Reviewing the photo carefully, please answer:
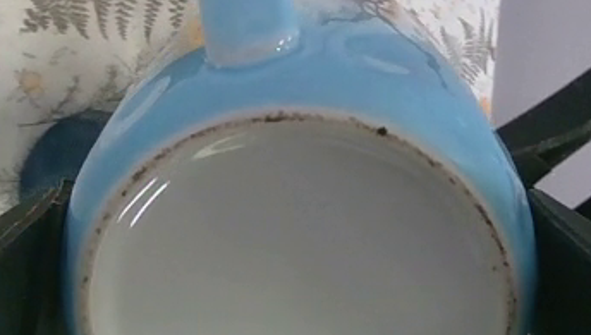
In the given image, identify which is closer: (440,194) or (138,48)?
(440,194)

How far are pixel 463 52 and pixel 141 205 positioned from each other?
25.92 inches

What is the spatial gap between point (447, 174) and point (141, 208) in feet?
0.151

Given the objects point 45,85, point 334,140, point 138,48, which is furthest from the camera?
point 138,48

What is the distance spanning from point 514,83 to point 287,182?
0.775 meters

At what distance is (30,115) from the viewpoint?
407 mm

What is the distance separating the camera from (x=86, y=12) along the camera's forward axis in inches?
16.25

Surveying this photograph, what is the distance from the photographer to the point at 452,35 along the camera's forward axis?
2.321 ft

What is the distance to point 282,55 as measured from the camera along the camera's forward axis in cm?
11.6

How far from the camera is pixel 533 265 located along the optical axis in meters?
0.120

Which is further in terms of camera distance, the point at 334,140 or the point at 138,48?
the point at 138,48

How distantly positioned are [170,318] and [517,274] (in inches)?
2.15

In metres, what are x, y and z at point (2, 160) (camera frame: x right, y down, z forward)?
(-0.158, -0.004, 0.403)

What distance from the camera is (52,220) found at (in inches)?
4.92

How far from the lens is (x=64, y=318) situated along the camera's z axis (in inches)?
4.93

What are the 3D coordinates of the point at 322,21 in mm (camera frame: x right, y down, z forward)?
(5, -25, 123)

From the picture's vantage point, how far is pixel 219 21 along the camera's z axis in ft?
0.385

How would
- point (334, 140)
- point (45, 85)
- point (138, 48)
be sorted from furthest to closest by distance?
1. point (138, 48)
2. point (45, 85)
3. point (334, 140)

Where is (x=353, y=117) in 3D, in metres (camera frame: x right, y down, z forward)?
(0.008, -0.007, 0.107)

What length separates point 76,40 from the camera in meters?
0.413

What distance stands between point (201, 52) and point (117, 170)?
24 mm

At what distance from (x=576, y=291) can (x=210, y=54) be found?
0.067 metres
